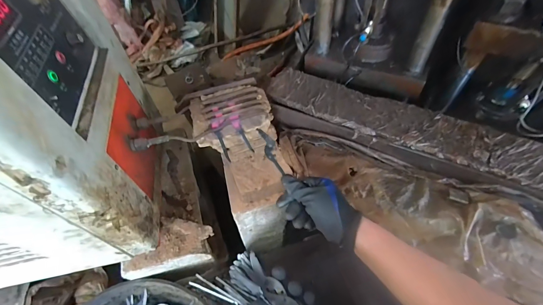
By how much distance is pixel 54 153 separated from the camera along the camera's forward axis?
1.013ft

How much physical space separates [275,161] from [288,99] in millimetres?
171

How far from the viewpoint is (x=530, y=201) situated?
0.46 metres

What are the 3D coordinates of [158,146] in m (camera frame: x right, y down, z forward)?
(-0.279, -0.014, 0.656)

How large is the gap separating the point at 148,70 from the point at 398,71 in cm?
148.2

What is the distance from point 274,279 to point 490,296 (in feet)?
0.89

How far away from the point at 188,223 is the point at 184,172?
0.17 meters

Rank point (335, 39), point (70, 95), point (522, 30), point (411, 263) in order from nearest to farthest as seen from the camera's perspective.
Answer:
point (411, 263) < point (70, 95) < point (522, 30) < point (335, 39)

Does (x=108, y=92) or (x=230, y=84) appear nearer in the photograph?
(x=108, y=92)

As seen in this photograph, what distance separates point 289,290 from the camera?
389 mm

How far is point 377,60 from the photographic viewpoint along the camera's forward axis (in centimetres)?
64.3

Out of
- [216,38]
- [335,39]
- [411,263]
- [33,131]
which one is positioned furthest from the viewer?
[216,38]

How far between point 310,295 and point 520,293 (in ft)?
1.24

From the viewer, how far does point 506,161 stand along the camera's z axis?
48.2 cm

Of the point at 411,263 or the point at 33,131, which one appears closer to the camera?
the point at 33,131

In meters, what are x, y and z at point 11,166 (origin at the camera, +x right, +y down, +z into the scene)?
(-0.268, 0.014, 0.274)

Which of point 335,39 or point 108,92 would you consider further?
point 335,39

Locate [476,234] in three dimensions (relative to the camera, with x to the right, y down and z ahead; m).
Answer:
(0.344, 0.139, 0.446)

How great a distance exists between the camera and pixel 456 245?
451 millimetres

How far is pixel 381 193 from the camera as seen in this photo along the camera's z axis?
1.636 ft

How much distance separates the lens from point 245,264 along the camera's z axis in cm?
41.9

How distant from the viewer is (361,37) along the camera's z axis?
55.2 cm

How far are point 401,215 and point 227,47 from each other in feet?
4.94
